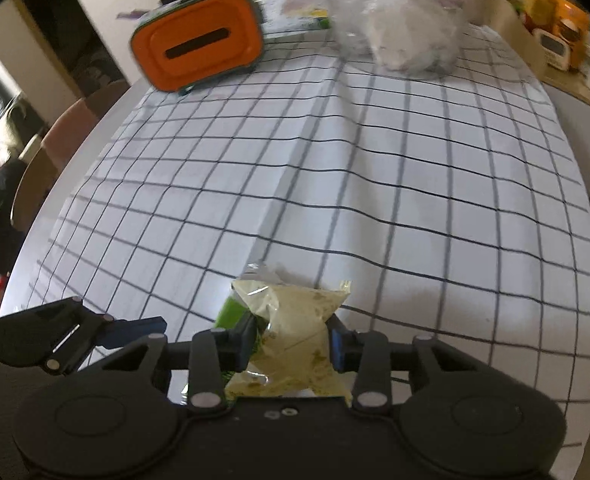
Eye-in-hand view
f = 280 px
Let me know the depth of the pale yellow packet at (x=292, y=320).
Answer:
Somewhere near 118 millimeters.
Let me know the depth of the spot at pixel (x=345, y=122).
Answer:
Somewhere near 278 millimeters.
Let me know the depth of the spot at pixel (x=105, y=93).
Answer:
Somewhere near 516 millimeters.
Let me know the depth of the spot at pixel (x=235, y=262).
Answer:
Somewhere near 227 millimeters.
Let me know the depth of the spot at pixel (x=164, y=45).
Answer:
Somewhere near 302 millimeters.
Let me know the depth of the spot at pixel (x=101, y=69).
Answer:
Somewhere near 2106 millimeters.
